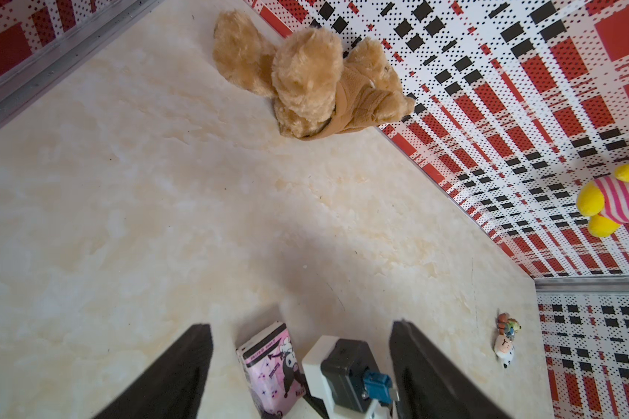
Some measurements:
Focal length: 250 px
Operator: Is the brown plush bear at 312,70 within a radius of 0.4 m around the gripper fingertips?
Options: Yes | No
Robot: Yes
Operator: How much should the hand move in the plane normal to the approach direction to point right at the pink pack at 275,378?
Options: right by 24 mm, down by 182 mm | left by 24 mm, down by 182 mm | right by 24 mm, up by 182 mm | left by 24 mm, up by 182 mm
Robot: left by 24 mm, down by 182 mm
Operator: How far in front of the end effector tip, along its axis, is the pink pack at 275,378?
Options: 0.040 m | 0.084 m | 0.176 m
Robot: 0.084 m
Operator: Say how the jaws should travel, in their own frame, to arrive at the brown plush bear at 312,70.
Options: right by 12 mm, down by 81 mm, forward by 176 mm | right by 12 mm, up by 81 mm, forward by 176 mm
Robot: right by 12 mm, up by 81 mm, forward by 176 mm
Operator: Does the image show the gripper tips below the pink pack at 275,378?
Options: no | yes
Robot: no
